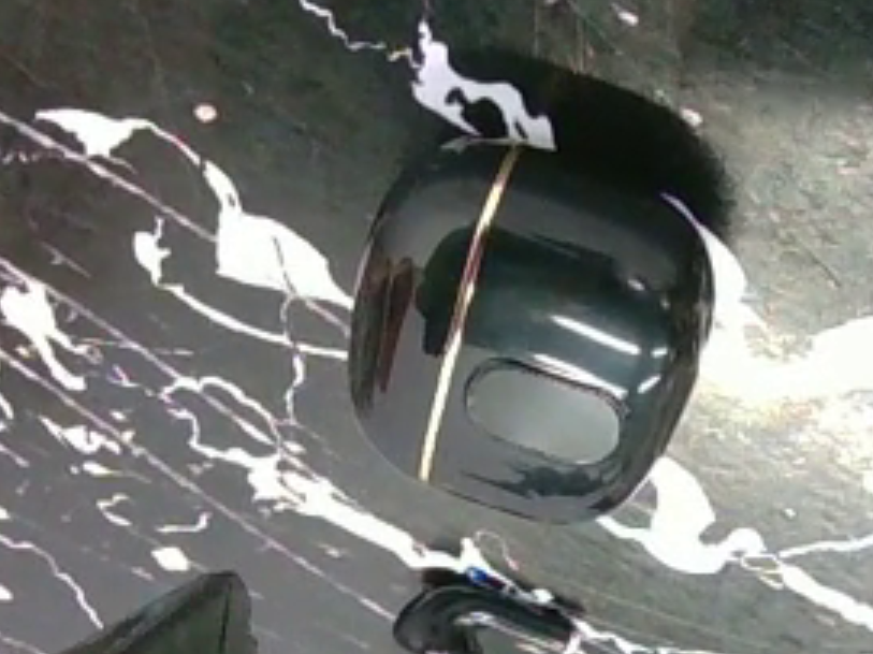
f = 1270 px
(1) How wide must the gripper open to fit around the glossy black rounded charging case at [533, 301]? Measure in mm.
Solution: 44 mm
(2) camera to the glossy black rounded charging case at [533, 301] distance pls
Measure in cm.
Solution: 15.0 cm
